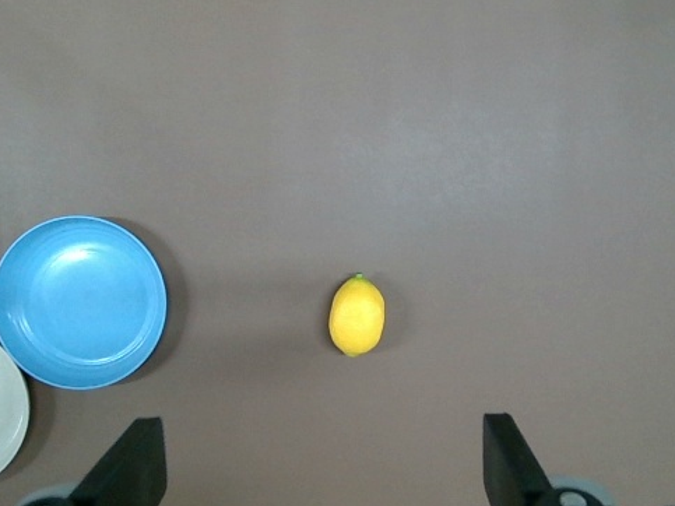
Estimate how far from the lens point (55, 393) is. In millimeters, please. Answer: roughly 662 mm
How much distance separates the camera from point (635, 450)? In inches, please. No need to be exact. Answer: roughly 25 in
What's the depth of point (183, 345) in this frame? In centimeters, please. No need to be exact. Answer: roughly 65 cm
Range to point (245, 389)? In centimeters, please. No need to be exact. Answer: roughly 65 cm
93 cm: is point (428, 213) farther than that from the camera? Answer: no
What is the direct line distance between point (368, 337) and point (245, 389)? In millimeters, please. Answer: roughly 173 mm
